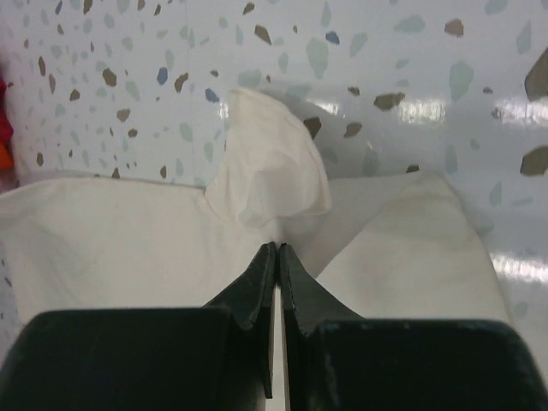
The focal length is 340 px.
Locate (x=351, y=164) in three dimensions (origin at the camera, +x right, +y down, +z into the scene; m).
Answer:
(0.050, -0.033, 0.238)

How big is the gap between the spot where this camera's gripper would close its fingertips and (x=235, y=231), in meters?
0.147

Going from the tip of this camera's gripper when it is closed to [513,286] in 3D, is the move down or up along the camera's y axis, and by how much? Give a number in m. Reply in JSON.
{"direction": "down", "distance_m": 0.030}

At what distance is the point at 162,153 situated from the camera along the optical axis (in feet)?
1.046

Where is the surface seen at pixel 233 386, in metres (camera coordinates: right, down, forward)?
(-0.006, 0.023, 0.044)

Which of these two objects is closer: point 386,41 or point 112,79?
point 386,41

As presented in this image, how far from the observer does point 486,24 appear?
0.605ft

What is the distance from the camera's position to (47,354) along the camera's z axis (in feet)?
0.101

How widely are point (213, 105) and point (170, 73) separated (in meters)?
0.053

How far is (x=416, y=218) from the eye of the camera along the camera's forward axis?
223mm

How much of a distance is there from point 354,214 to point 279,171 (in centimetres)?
6.1

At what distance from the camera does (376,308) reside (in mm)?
250

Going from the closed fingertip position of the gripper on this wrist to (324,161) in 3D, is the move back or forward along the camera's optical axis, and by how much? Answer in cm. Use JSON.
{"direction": "forward", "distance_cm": 9.7}

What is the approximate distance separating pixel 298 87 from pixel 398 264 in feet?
0.473

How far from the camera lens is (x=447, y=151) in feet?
0.684

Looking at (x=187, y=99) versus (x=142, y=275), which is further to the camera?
(x=142, y=275)

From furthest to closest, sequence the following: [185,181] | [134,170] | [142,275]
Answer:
[142,275], [134,170], [185,181]

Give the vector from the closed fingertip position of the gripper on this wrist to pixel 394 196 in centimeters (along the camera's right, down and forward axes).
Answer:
(7.7, -2.7, 7.4)

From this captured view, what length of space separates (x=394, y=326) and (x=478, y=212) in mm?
209

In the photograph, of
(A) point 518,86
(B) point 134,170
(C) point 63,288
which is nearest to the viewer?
(A) point 518,86

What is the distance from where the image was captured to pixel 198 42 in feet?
0.892

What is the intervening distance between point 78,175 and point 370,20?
351 millimetres

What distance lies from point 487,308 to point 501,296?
1.2 centimetres

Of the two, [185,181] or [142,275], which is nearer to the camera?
[185,181]

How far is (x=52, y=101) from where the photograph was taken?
0.377 meters

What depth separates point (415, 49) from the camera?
0.666 ft

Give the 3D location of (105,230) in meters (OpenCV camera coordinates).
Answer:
(-0.203, 0.023, 0.388)
